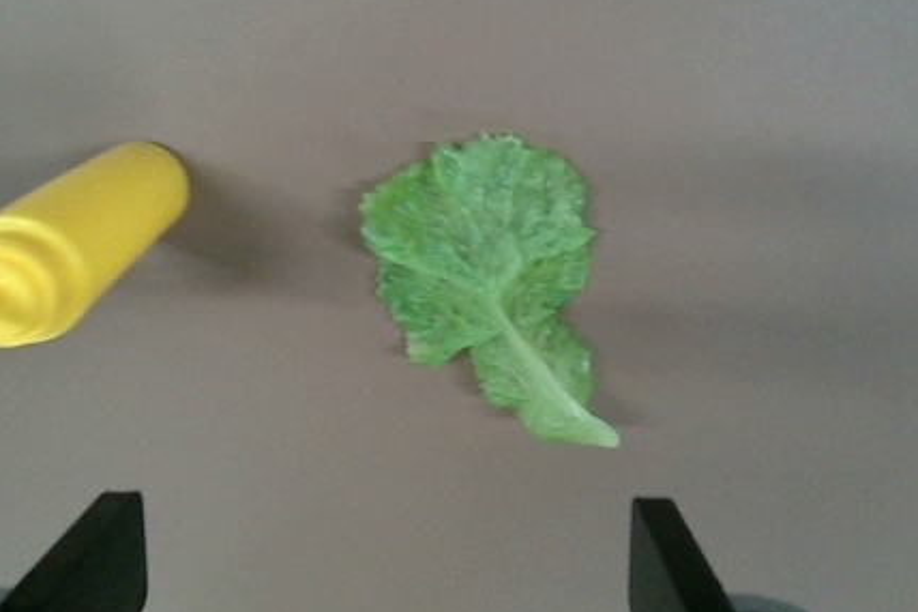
Please state the horizontal and vertical adjustment that aligns the gripper's axis with the lettuce at (485, 273). (Unit: cm) Number only. Use signs: + is left and down. [-3.1, -0.2]
What's the forward offset of the lettuce at (485, 273) from the fingertips along the tool axis, in cm? Number only. 24.7
